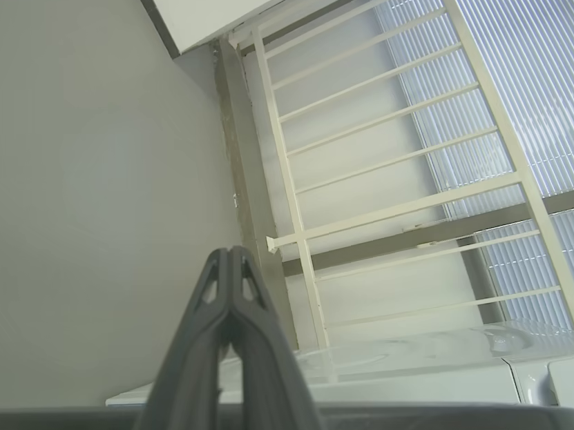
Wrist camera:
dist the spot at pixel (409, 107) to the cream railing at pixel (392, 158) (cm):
18.2
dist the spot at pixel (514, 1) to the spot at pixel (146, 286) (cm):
148.0
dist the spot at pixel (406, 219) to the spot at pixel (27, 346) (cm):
107.1
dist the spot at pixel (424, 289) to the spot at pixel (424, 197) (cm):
29.3
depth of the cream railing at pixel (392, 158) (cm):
118.7
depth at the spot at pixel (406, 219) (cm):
117.7
